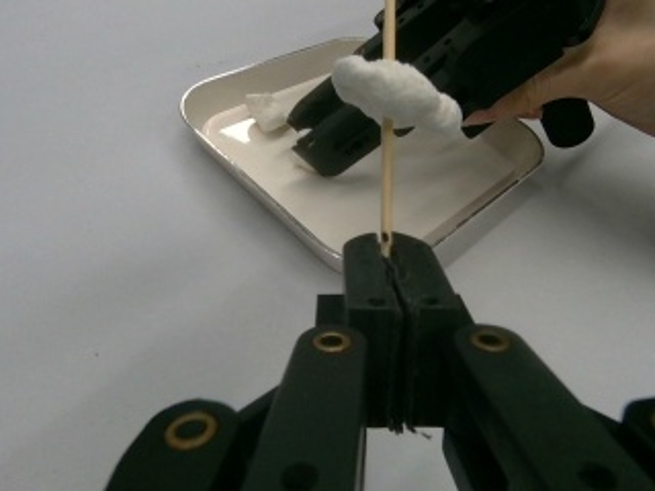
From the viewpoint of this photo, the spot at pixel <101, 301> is 16.4 cm away.
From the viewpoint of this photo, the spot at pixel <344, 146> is 20.0 cm away.
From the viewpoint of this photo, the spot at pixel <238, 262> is 18.2 cm away.
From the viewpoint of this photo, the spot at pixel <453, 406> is 7.1 cm away.
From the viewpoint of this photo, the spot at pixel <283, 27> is 32.7 cm away.
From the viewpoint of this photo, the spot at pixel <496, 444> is 5.3 cm away.
